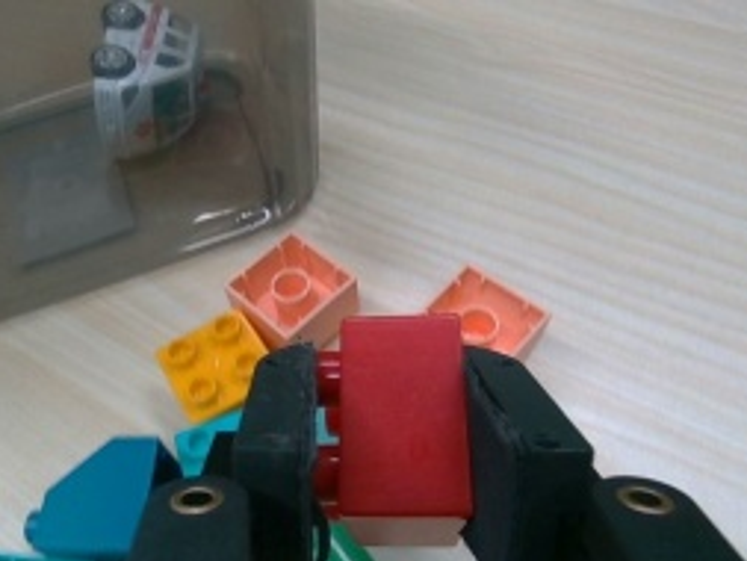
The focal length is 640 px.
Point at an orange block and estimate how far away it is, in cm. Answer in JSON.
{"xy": [293, 290], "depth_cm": 21.8}
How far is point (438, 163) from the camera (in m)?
0.264
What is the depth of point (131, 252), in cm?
23.5
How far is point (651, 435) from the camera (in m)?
0.196
